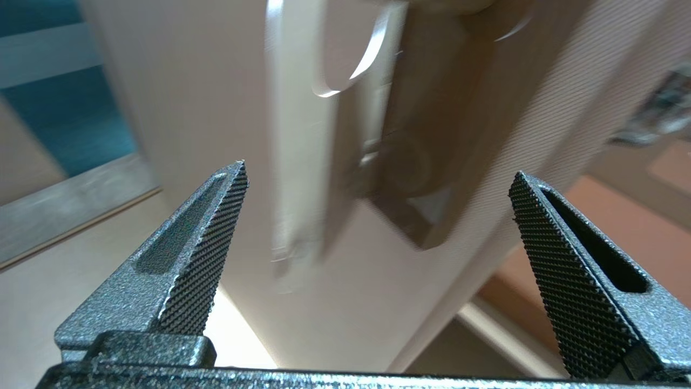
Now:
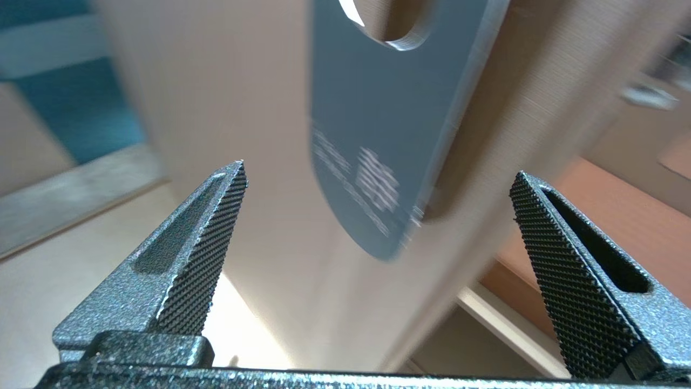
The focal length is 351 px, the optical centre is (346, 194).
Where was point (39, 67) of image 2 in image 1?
[29, 77]
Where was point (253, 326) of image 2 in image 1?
[250, 337]
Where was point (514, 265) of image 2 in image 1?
[511, 277]
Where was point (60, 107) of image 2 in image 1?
[51, 117]
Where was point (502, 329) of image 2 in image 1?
[498, 339]
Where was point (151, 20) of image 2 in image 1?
[146, 37]
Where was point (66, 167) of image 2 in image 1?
[57, 179]
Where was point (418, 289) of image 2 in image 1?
[416, 312]
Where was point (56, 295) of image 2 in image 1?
[48, 309]
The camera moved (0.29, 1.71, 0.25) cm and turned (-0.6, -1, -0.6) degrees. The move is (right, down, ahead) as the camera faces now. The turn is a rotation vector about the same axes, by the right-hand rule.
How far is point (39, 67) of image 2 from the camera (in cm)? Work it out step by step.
Match in image 1: (29, 77)
Lens distortion: small
Without the rotation = (29, 77) rotated by (0.6, 1, 0.6) degrees = (40, 71)
Parallax in y = 71 - 67 = 4 px, too small to triangulate
Estimated depth ≈ 162.3 cm
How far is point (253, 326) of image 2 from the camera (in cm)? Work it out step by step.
Match in image 1: (250, 337)
Lens distortion: small
Without the rotation = (250, 337) rotated by (0.6, 1, 0.6) degrees = (255, 331)
Parallax in y = 331 - 326 = 5 px, too small to triangulate
Estimated depth ≈ 98.0 cm
